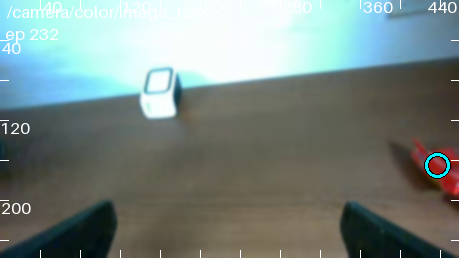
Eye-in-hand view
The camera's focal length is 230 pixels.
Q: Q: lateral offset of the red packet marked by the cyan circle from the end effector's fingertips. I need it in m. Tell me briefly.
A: It's 0.321 m right.
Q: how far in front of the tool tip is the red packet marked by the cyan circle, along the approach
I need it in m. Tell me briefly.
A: Around 0.228 m to go.
